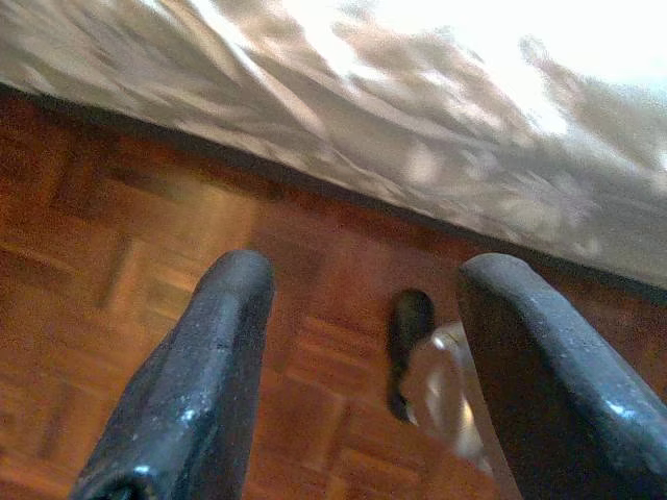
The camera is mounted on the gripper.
Q1. Of the spot at pixel <554, 304> and the spot at pixel <365, 455>, is the latter farther from the camera? (yes/no)
A1. yes

Q2. Find the distance between the spot at pixel <551, 53> and the camera.
A2. 26.1 centimeters

Q3. how far away is the spot at pixel <330, 476> from the camera in this shot
A3. 67.4 centimeters

